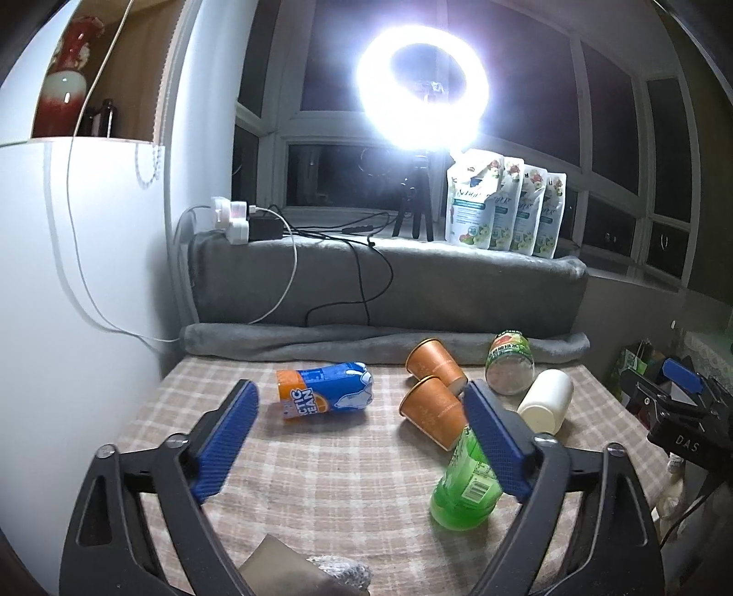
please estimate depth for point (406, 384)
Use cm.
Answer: 43.5 cm
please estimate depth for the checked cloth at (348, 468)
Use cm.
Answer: 28.1 cm
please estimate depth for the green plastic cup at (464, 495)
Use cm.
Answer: 18.4 cm
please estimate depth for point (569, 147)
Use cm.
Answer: 100.9 cm
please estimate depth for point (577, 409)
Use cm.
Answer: 35.2 cm
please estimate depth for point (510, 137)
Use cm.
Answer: 101.4 cm
